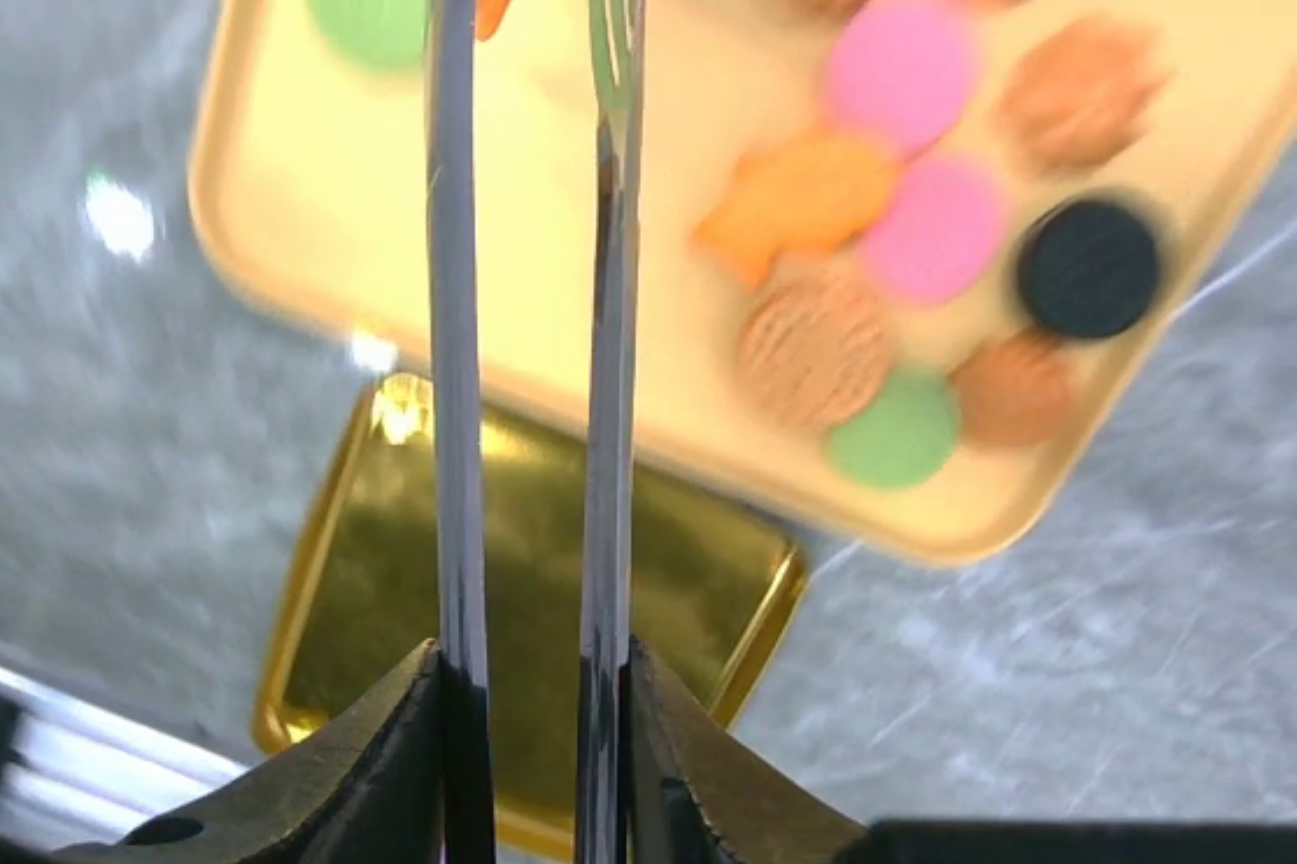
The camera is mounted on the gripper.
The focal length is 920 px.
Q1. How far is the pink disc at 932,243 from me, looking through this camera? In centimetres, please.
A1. 28.9

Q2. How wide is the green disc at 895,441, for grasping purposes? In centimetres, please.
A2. 4.2

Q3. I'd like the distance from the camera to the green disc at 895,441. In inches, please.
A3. 12.3

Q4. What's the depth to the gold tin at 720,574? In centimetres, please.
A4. 34.6

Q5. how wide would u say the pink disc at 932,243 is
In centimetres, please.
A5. 3.7

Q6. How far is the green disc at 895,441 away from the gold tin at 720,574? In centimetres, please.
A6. 7.9

